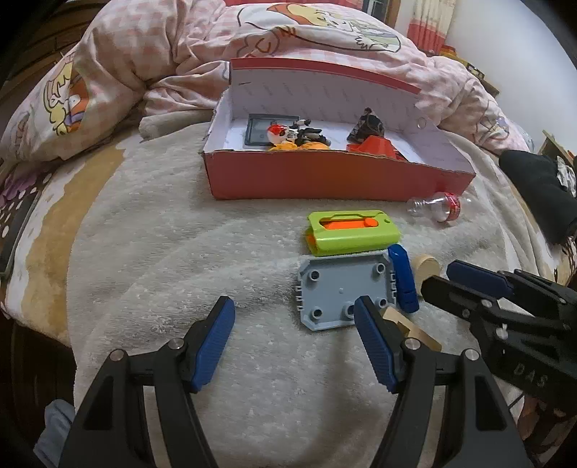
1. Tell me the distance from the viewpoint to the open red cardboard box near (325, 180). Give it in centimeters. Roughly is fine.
17cm
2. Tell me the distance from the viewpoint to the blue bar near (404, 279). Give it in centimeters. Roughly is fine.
14cm
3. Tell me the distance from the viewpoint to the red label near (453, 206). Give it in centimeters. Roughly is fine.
18cm
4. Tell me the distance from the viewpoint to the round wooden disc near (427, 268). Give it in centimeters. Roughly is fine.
14cm
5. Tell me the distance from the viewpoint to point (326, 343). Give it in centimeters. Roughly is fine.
13cm
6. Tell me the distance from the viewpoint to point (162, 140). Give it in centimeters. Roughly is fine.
23cm
